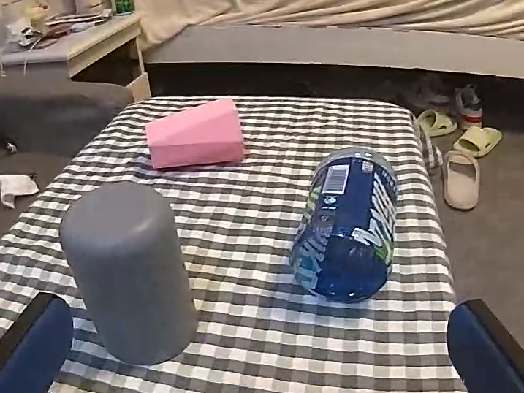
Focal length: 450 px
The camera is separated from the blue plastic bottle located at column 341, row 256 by 27.9 centimetres.
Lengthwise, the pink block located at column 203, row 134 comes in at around 9.5 centimetres.
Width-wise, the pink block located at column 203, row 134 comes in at 5.9 centimetres.
